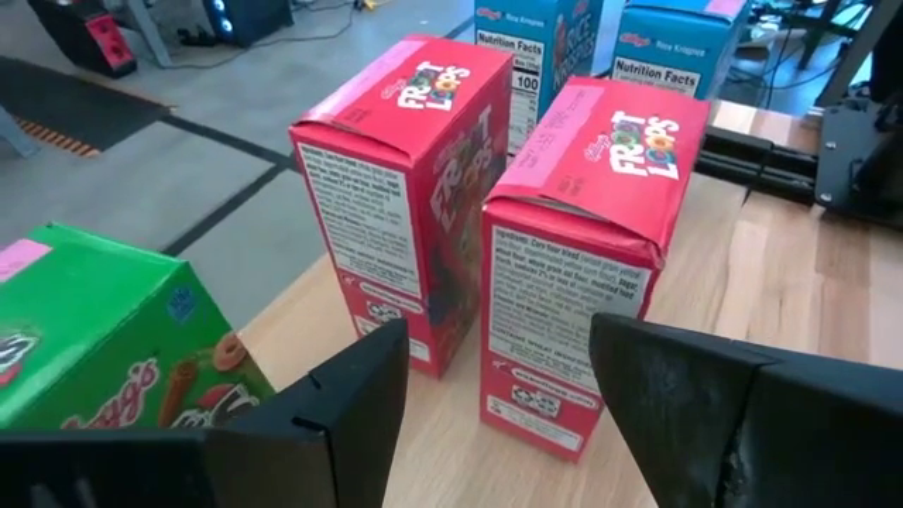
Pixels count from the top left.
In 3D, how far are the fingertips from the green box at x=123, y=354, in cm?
7.9cm.
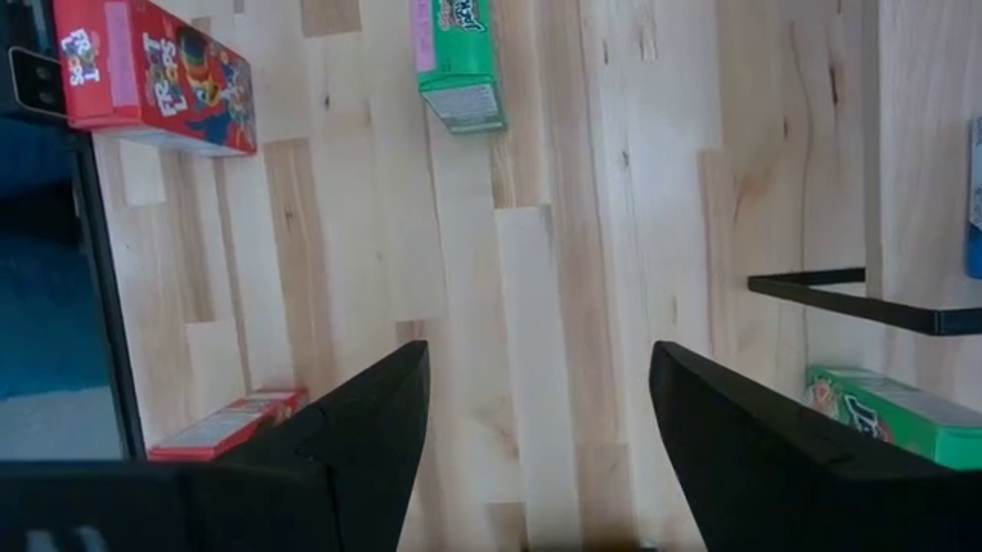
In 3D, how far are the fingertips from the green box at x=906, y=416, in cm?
29.2cm.
